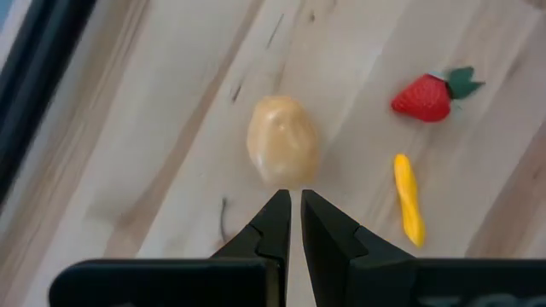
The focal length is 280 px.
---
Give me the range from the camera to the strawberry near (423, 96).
7.0 in
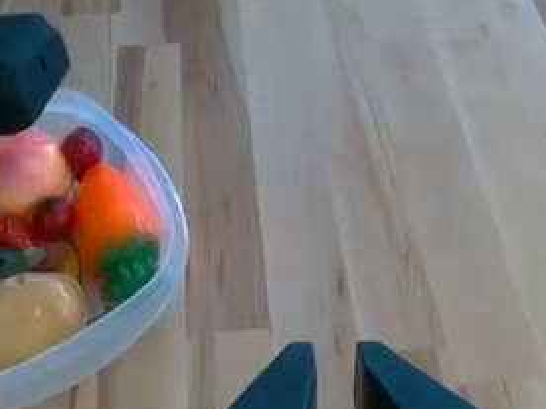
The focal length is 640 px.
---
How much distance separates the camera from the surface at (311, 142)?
16.1 in
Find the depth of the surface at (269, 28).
19.0 in
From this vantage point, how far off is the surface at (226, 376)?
12.2 in
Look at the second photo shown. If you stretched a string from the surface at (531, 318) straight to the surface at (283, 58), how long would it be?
9.6 in
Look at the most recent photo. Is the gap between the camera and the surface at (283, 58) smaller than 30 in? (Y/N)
Y
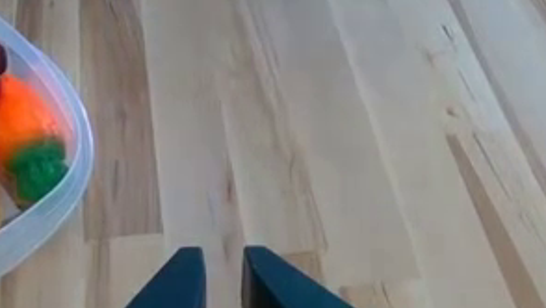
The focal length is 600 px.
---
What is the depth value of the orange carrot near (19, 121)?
12.1 in
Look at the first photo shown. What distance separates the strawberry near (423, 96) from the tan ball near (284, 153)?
3.9 in
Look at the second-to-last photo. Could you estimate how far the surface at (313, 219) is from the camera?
14.6 in
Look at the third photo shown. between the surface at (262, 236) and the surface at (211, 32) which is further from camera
The surface at (211, 32)
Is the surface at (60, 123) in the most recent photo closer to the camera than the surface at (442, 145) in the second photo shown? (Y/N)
Y
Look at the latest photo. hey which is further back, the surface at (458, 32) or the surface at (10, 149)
The surface at (458, 32)
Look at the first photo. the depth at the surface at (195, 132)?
7.6 in
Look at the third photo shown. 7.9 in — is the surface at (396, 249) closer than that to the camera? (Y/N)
N
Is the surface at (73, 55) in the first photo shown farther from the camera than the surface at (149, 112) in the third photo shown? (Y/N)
N
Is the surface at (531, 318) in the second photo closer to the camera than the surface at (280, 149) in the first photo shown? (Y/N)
N
